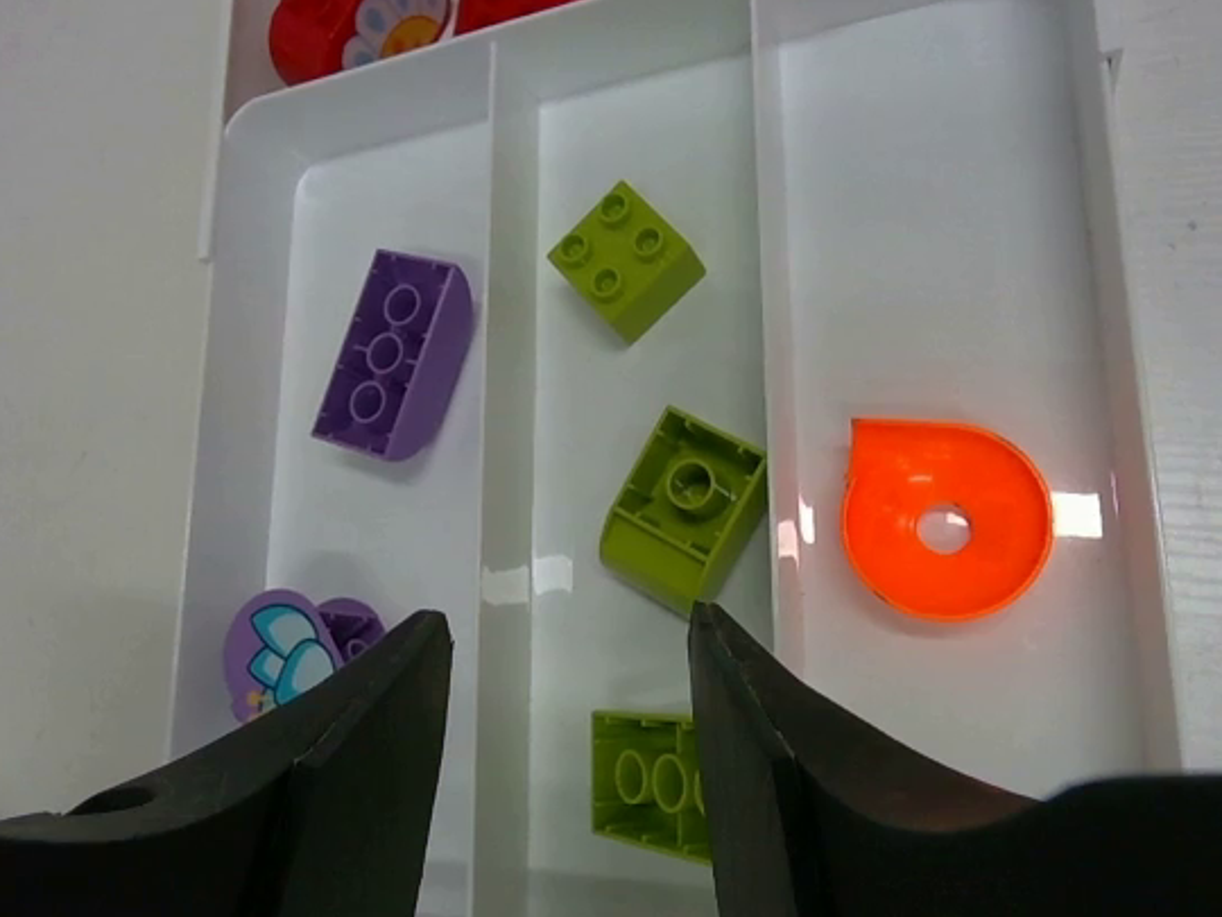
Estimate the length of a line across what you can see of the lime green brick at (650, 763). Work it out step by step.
Actual span ≈ 3.1 cm
Edge pixels: (650, 714), (650, 847)
Span in the image = 847 - 714 = 133 px
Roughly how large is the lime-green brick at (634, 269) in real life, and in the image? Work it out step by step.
Actual span ≈ 3.5 cm
Edge pixels: (584, 219), (671, 305)
Span in the image = √((671 - 584)² + (305 - 219)²) = 122 px
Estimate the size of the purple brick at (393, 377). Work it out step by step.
Actual span ≈ 6.2 cm
Edge pixels: (368, 451), (435, 261)
Span in the image = √((435 - 368)² + (451 - 261)²) = 201 px
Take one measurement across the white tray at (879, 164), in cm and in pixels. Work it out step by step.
Actual span ≈ 26.7 cm
Edge pixels: (190, 540), (1145, 431)
Span in the image = √((1145 - 190)² + (540 - 431)²) = 961 px
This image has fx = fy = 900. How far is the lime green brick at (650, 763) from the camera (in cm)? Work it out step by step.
Distance from the camera = focal length · actual span / span in the image = 900 · 3.1 / 133 = 21.0 cm
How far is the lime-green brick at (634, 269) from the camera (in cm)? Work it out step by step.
Distance from the camera = focal length · actual span / span in the image = 900 · 3.5 / 122 = 25.8 cm
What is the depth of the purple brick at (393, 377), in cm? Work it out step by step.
Distance from the camera = focal length · actual span / span in the image = 900 · 6.2 / 201 = 27.8 cm
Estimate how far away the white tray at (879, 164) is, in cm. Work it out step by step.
Distance from the camera = focal length · actual span / span in the image = 900 · 26.7 / 961 = 25.0 cm
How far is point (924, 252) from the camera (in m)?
0.24
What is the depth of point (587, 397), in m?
0.27
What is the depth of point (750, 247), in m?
0.26
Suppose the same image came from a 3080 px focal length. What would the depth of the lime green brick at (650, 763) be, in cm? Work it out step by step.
Distance from the camera = focal length · actual span / span in the image = 3080 · 3.1 / 133 = 71.8 cm
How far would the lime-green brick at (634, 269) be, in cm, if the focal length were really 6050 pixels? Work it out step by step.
Distance from the camera = focal length · actual span / span in the image = 6050 · 3.5 / 122 = 173.6 cm
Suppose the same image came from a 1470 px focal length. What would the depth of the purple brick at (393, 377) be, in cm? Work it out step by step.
Distance from the camera = focal length · actual span / span in the image = 1470 · 6.2 / 201 = 45.3 cm
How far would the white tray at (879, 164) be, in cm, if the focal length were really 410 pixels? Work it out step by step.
Distance from the camera = focal length · actual span / span in the image = 410 · 26.7 / 961 = 11.4 cm
